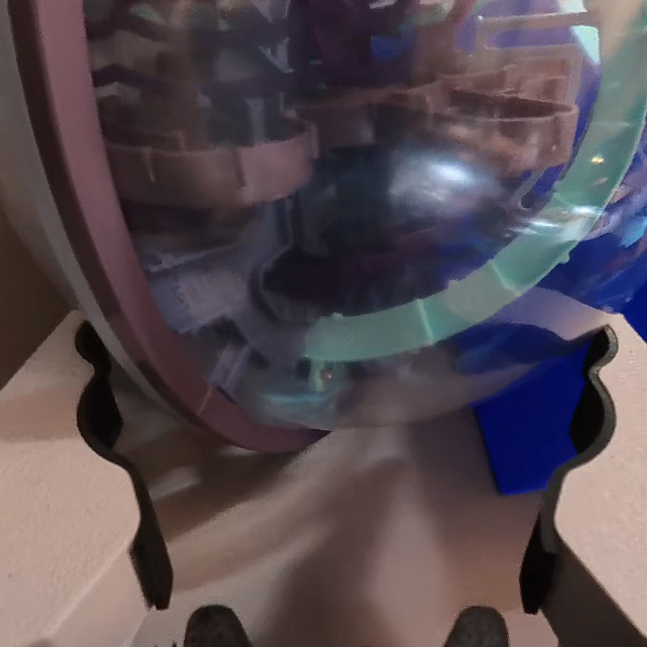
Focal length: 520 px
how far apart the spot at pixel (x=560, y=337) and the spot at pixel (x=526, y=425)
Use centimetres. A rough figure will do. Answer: 9 cm
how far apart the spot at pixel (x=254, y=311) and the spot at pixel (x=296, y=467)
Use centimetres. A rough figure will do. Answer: 9 cm
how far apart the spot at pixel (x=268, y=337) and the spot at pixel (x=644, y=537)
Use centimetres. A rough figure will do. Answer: 6 cm
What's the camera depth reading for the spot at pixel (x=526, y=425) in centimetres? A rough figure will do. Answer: 18 cm
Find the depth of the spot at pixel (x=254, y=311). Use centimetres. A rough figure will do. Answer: 9 cm
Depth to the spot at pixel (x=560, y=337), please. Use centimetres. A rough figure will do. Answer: 10 cm
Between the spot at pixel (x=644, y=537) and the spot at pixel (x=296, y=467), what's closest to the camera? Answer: the spot at pixel (x=644, y=537)
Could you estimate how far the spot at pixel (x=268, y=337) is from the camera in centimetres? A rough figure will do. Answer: 9 cm
